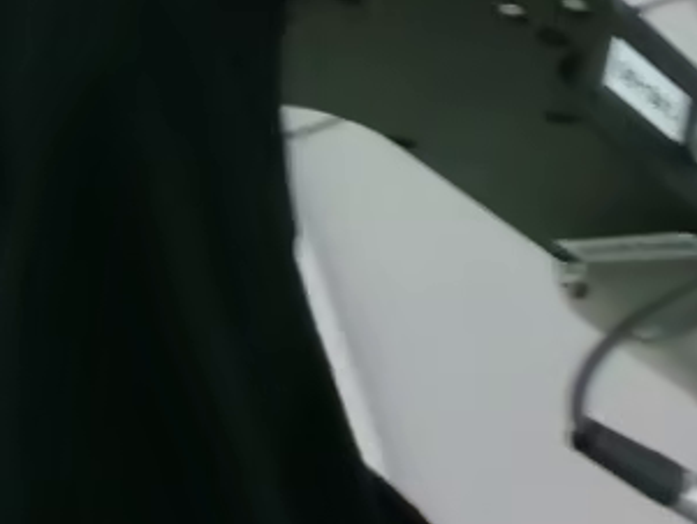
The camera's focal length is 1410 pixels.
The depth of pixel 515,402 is 25 inches.
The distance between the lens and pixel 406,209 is 25 inches.
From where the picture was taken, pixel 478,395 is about 25 inches away.
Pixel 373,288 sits 26 inches from the camera.
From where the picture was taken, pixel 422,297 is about 26 inches away.
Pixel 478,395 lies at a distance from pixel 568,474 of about 2 inches.
